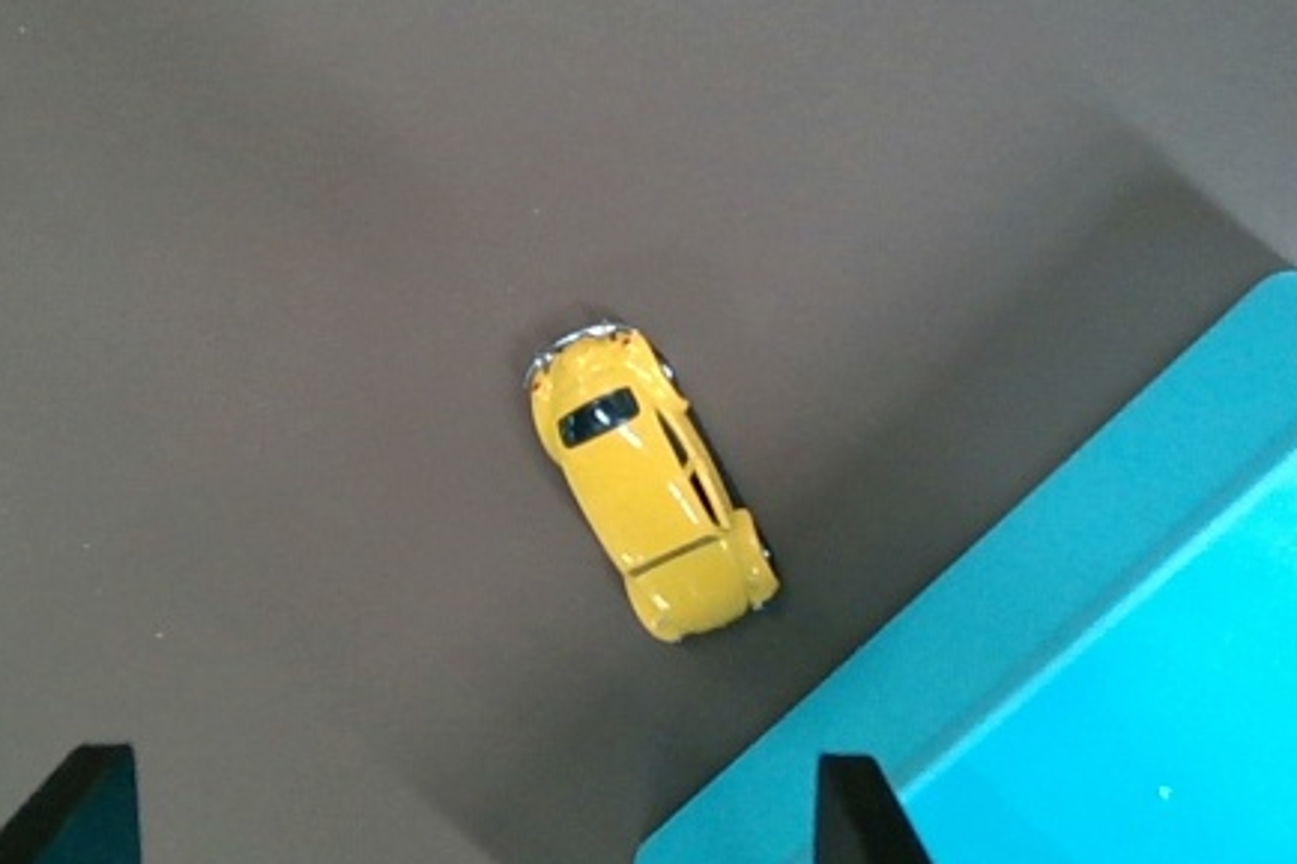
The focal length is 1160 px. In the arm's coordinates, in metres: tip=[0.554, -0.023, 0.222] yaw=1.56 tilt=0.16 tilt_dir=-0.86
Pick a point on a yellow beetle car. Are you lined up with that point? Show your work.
Yellow beetle car: pixel (647, 488)
Where the gripper would land: (599, 408)
Error right in the image ≈ 0.015 m
Error up in the image ≈ -0.024 m
Image right, in the arm's axes = (cos(yaw), sin(yaw)) = (cos(1.56), sin(1.56)) = (0.011, 1.000)
Image up, in the arm's axes = (-sin(yaw), cos(yaw)) = (-1.000, 0.011)
Move = error right × image right + error up × image up = 0.015 × (0.011, 1.000) + (-0.024) × (-1.000, 0.011) = (0.024, 0.015) m
Goal = tip + move = (0.554, -0.023) + (0.024, 0.015) = (0.578, -0.008) m
Length of the move = √(0.024² + 0.015²) = 0.028 m
Lined up (within 0.02 m)? 0.028 ≥ 0.02, so no
